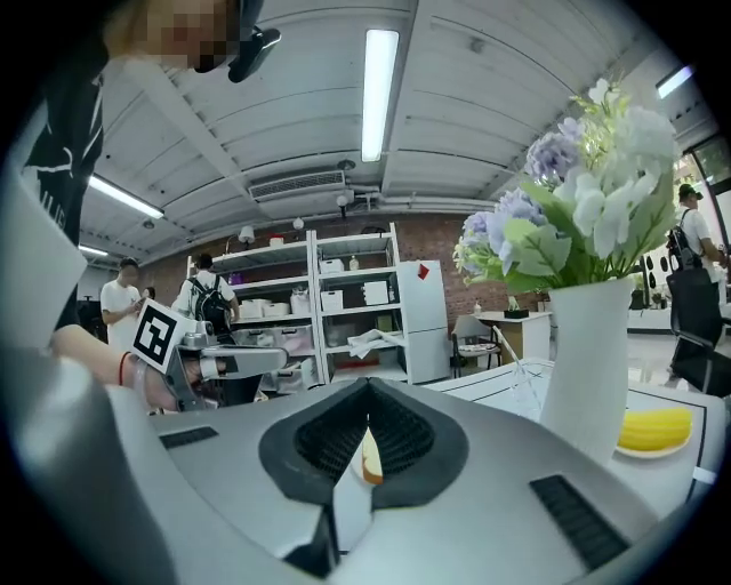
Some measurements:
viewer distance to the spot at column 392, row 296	6.9 feet.
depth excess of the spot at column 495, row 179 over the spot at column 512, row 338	2.5 feet.
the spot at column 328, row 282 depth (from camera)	7.3 feet.
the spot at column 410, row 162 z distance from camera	6.7 feet.
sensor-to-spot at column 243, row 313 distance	6.0 feet.
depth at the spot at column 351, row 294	8.1 feet.
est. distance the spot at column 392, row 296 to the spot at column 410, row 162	6.2 feet.
